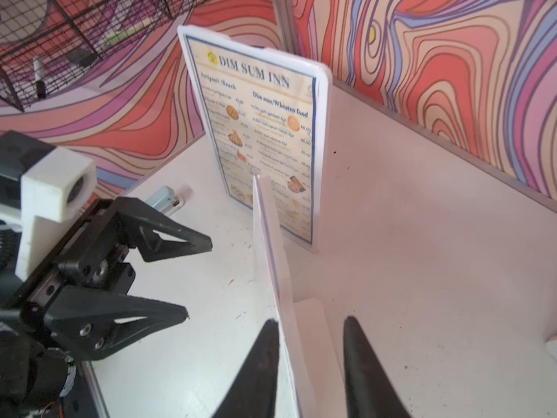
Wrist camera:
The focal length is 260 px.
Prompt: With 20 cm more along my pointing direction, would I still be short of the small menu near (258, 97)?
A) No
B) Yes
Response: B

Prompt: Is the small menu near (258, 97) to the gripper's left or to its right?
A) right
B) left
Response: B

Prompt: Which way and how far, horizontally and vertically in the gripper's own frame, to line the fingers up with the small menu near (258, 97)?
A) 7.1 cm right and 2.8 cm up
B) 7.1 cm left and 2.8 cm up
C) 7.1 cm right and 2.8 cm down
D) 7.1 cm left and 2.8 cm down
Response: B

